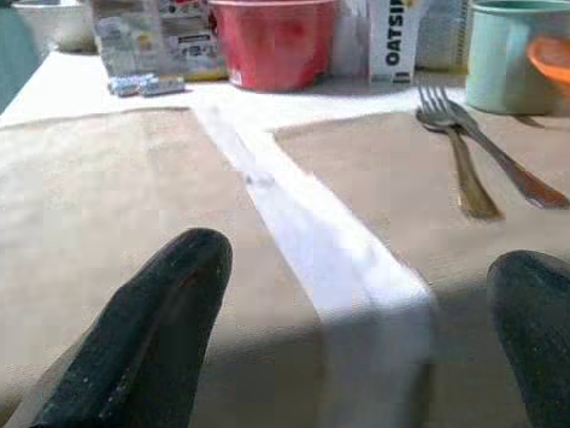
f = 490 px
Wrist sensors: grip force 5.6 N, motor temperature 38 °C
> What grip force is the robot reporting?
5.6 N
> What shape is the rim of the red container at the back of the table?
Round
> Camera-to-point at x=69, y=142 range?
37.3 cm
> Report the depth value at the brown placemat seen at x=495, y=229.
23.3 cm
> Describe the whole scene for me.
Two dark gripper fingers reach over a table covered with pale brown material, with a white strip running between the brown areas. A fork and another piece of cutlery lie together on the right. Along the back are a red container, a light green mug, a white package with dark lettering, something orange at the right edge and a few other items.
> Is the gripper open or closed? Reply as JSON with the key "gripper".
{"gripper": "open"}
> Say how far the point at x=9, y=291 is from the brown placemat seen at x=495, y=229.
21.8 cm
